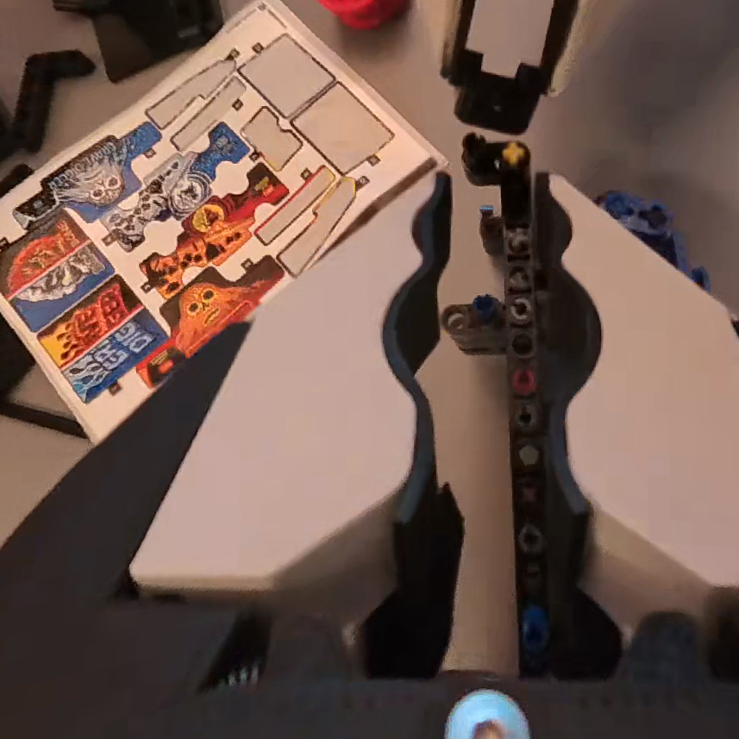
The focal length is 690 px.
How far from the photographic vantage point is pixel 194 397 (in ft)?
0.293

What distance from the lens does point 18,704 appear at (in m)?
0.066

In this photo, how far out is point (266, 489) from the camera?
0.078 m

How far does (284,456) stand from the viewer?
81mm

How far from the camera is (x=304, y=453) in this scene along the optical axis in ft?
0.264

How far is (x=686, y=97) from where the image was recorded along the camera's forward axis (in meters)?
0.208
